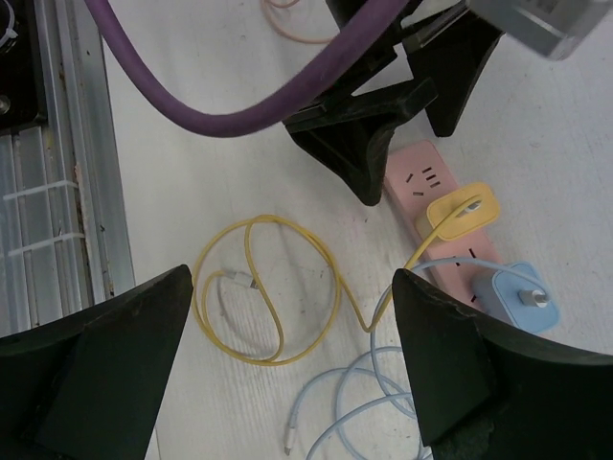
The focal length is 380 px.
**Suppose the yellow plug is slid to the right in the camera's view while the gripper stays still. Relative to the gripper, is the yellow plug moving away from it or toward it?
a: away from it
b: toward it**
a

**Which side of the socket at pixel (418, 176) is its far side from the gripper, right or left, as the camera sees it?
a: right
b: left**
a

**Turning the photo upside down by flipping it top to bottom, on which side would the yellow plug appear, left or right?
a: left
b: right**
b

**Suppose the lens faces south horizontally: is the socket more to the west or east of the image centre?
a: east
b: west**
b

